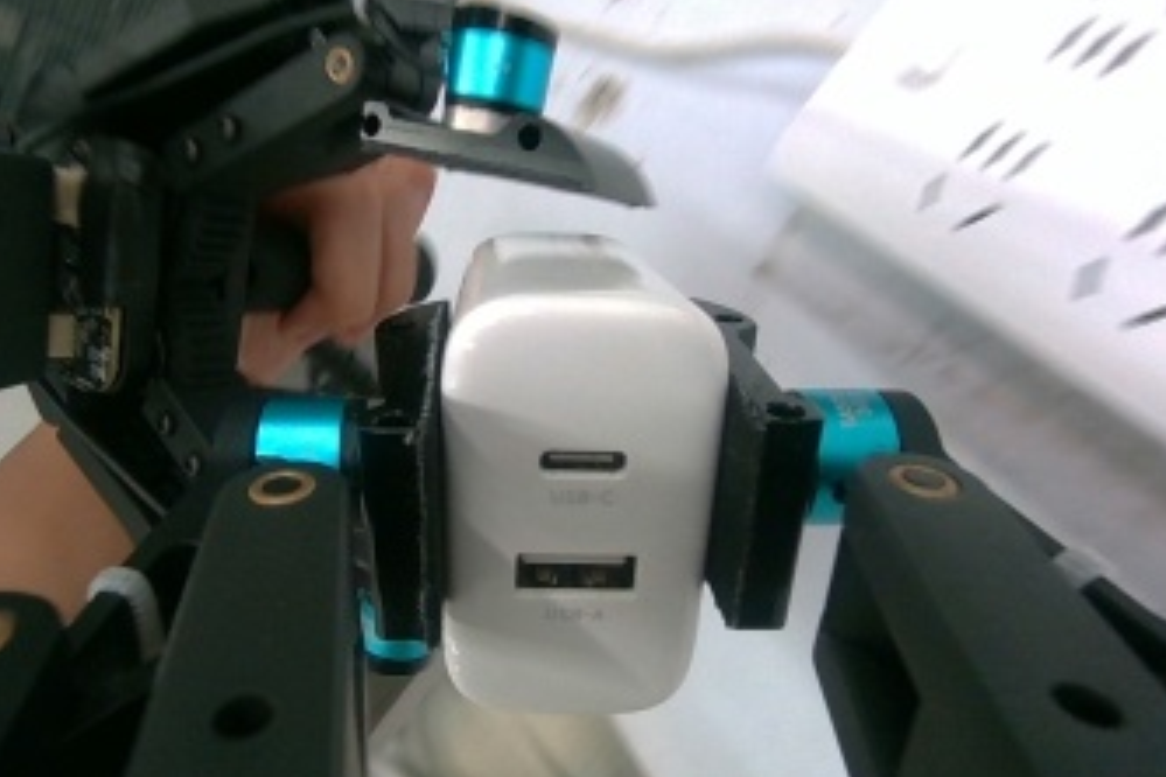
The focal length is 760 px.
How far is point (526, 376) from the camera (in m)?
0.086
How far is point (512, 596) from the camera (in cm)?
9.5
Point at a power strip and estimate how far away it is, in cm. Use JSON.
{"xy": [1010, 141], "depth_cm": 16.7}
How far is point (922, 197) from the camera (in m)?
0.179
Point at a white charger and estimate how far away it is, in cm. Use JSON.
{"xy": [586, 362], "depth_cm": 8.6}
